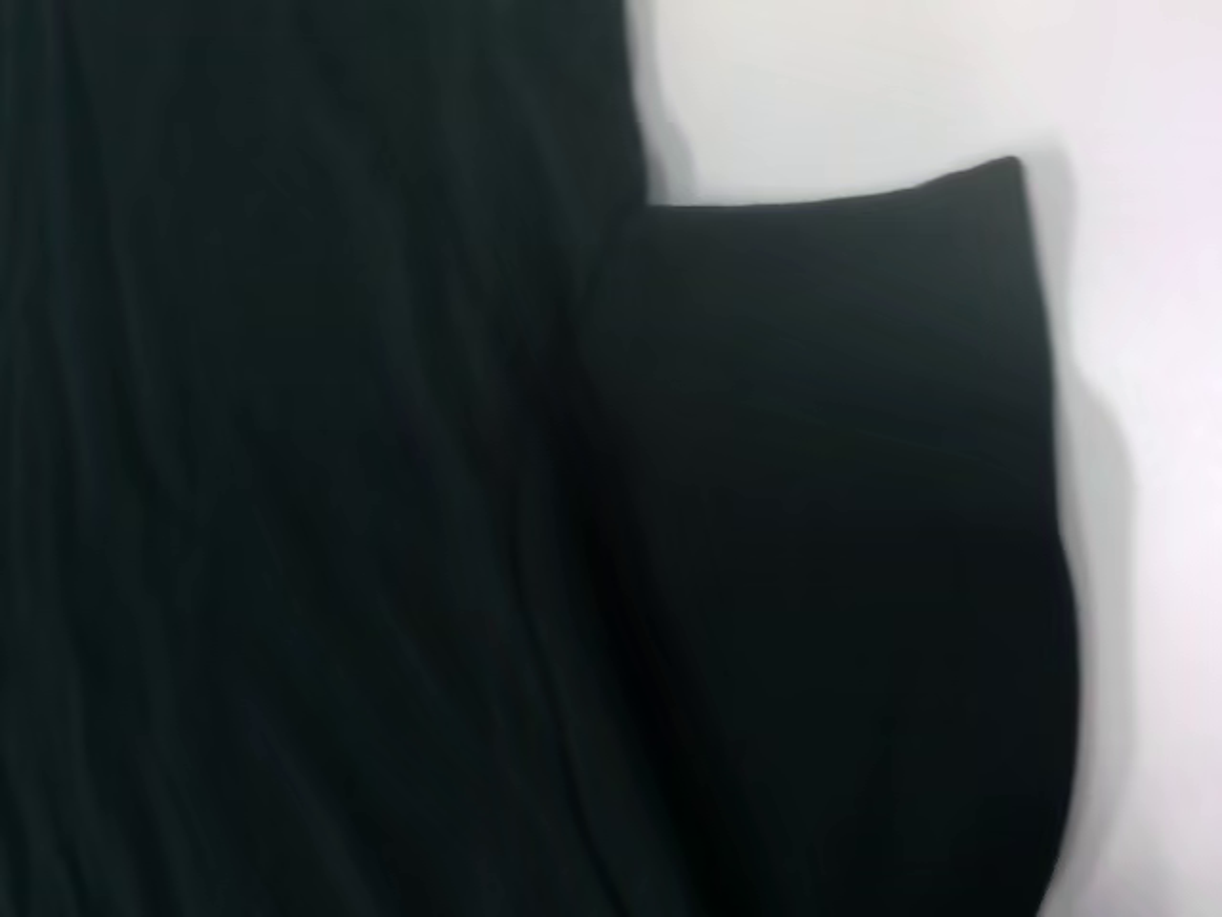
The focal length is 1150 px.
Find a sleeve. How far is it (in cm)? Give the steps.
Position in the image: (841, 535)
Edge pixels: (650, 589), (1061, 532)
Size in the image = sqrt((1061 - 650)^2 + (589 - 532)^2) = 415 px
Actual size ≈ 8.0 cm
Depth = focal length * actual size / size in the image = 1150 * 8.0 / 415 = 22.2 cm
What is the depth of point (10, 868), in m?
0.33
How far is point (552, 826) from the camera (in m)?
0.24
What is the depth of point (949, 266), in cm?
21.5
